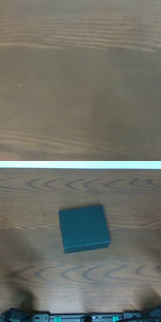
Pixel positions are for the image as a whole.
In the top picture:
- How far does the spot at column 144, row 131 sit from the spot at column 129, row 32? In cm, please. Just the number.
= 18.5
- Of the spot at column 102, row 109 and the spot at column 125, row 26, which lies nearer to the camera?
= spot at column 102, row 109
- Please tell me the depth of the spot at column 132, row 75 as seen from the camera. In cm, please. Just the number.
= 55.1
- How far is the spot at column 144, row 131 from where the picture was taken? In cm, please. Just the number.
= 49.3
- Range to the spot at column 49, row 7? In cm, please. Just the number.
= 67.7
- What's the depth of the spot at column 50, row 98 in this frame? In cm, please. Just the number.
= 56.0
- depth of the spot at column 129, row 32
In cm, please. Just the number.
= 59.9
